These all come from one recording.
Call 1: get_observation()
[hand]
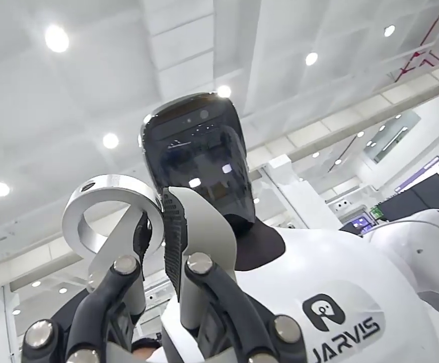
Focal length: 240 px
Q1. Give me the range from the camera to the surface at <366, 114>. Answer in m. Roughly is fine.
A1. approximately 5.4 m

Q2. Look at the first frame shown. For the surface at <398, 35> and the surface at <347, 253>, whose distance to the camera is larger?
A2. the surface at <398, 35>

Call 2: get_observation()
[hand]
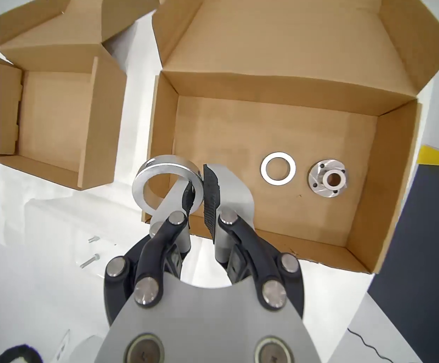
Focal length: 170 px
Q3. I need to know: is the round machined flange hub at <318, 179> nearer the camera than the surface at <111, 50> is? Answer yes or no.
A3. yes

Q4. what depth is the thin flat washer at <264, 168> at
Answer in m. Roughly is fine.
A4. approximately 0.3 m

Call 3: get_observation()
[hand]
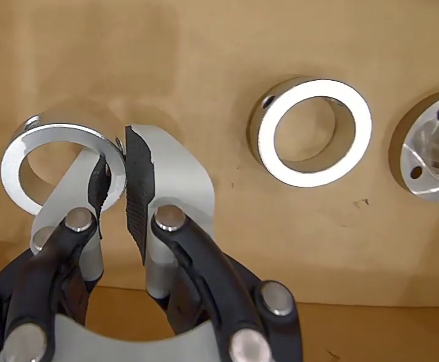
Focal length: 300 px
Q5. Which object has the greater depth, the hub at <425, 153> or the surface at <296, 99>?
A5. the hub at <425, 153>

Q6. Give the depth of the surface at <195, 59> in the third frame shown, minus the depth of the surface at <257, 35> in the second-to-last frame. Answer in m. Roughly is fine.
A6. -0.1 m

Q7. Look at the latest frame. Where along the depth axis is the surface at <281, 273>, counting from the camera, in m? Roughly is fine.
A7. approximately 0.2 m

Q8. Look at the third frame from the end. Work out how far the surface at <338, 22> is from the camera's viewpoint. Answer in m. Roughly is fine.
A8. approximately 4.0 m

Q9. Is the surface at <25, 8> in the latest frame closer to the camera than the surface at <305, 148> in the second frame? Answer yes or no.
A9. yes

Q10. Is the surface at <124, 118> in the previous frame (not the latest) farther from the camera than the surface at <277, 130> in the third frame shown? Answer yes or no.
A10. yes

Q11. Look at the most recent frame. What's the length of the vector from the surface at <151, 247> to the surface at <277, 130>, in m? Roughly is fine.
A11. approximately 0.1 m

